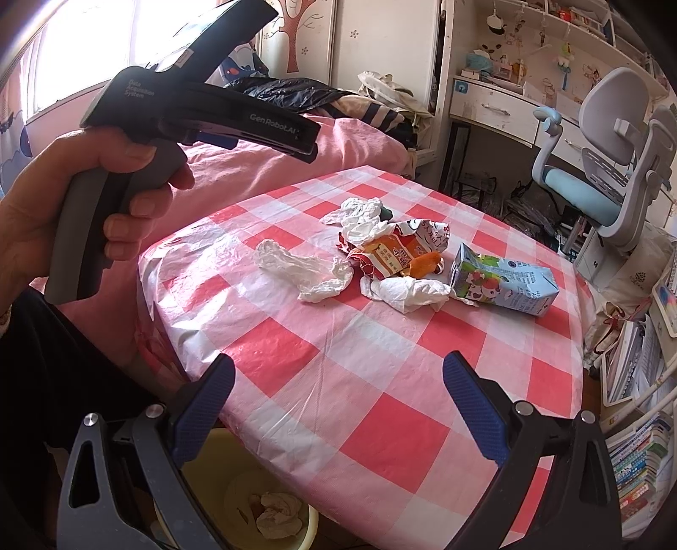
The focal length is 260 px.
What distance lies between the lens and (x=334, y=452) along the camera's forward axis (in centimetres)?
13.5

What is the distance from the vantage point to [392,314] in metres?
0.231

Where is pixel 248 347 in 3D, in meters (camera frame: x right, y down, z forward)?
(-0.069, 0.049, 0.188)

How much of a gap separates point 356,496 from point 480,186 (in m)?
1.549

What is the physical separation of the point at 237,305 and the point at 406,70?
126.2 centimetres

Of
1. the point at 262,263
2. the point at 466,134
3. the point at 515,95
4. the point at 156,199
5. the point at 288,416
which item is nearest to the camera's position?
the point at 156,199

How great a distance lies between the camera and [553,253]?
347 mm

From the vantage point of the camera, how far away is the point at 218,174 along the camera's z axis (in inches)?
14.81

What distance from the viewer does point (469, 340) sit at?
0.691ft

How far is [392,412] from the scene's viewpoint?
0.159 m

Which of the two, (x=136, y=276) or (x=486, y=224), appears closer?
(x=136, y=276)

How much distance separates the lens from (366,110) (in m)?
0.697

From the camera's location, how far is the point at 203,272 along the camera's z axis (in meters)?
0.248

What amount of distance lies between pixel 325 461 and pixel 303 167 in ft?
1.564

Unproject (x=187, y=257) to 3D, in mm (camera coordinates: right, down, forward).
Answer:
(-172, -30, 261)

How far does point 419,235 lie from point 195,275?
0.854 ft

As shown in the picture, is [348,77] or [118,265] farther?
[348,77]

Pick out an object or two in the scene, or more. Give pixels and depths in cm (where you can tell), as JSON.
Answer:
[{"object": "snack wrapper", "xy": [386, 251], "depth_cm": 27.0}, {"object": "yellow bin", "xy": [271, 511]}, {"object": "milk carton", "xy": [503, 280], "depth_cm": 22.0}, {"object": "checked desk", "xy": [380, 423], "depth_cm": 15.2}]
